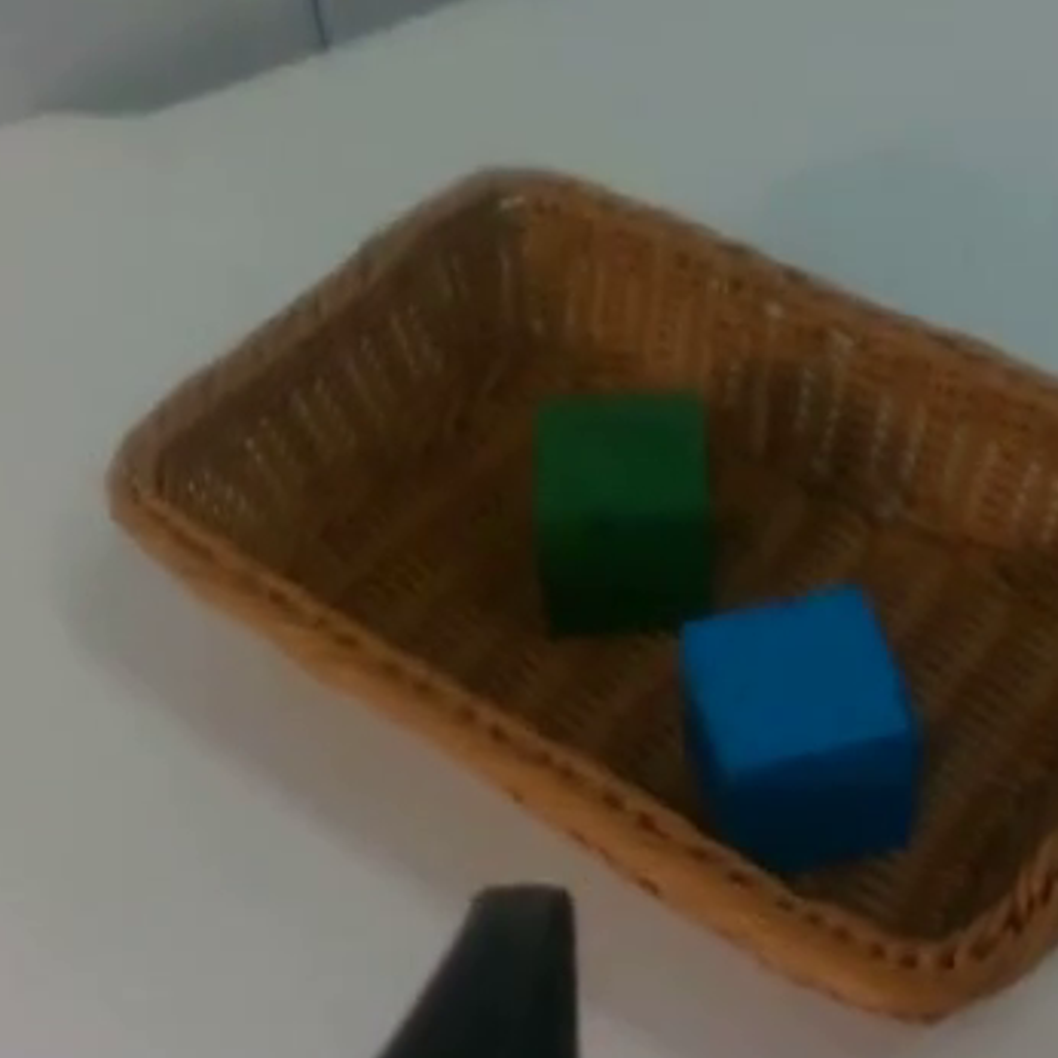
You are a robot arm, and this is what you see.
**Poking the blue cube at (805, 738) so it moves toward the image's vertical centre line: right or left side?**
Right.

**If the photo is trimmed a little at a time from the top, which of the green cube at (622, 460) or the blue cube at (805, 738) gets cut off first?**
The green cube.

